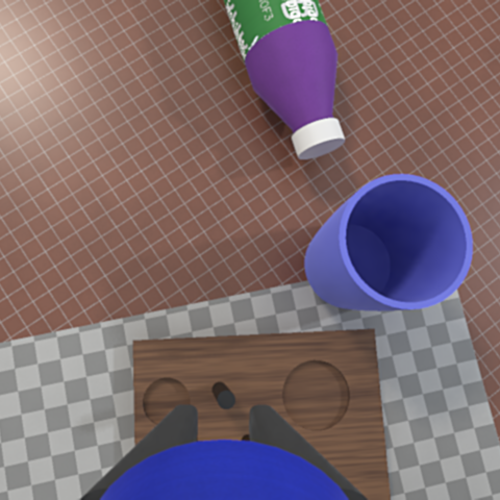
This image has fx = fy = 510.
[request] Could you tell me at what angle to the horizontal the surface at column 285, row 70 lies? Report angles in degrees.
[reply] 38 deg.
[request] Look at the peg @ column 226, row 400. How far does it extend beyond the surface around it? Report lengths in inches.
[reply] 1.9 in.
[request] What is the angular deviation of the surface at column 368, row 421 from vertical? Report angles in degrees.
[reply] 90 deg.
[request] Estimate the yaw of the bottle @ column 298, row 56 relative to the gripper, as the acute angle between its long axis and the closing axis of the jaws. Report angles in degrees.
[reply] 73 deg.
